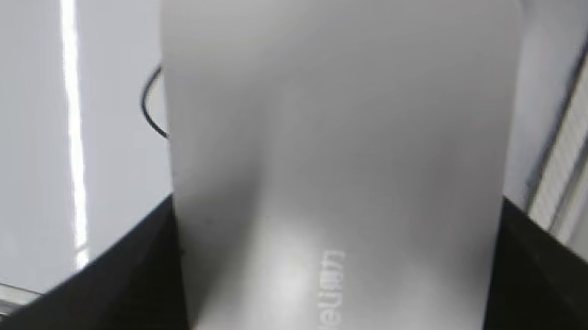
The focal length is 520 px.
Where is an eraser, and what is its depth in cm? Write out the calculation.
Location: (339, 67)
Opposite edges: (170, 161), (505, 161)
Span in the image = 505 − 170 = 335 px
Physical span ≈ 6.2 cm
Depth = focal length × physical span / span in the image = 520 × 6.2 / 335 = 9.6 cm
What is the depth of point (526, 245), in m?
0.09
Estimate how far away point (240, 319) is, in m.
0.11
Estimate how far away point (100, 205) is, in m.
0.26
